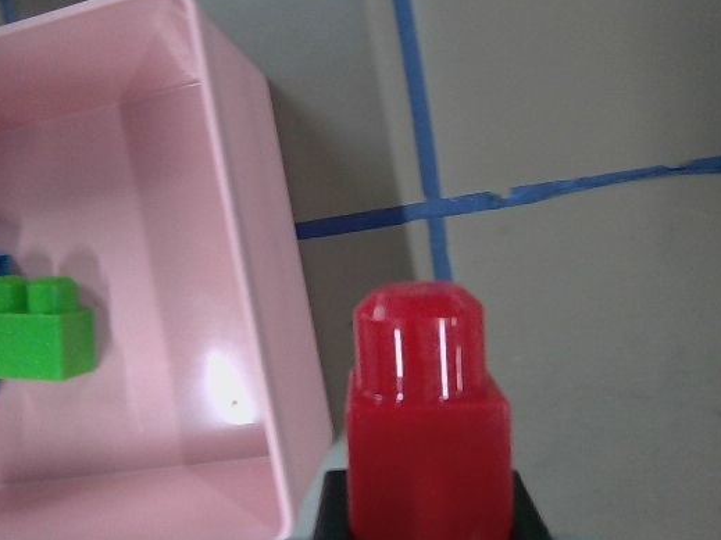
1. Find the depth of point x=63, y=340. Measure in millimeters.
370
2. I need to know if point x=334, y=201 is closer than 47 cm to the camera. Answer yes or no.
Yes.
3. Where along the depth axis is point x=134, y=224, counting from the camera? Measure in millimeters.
389
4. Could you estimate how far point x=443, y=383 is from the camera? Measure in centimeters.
13.0
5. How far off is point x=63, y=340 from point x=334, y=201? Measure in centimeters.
17.3
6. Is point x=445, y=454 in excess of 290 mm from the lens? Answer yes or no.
No.
